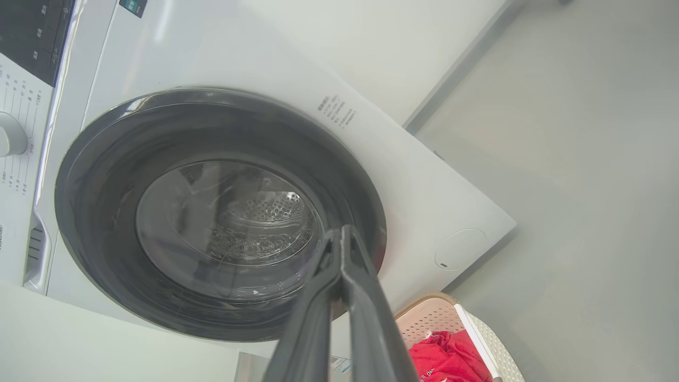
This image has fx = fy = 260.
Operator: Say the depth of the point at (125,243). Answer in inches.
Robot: About 15.3 inches.
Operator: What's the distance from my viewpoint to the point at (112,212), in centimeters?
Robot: About 35.9 centimeters.
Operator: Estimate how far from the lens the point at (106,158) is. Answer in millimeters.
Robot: About 311 millimeters.
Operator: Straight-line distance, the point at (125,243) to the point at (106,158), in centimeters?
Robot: About 14.3 centimeters.
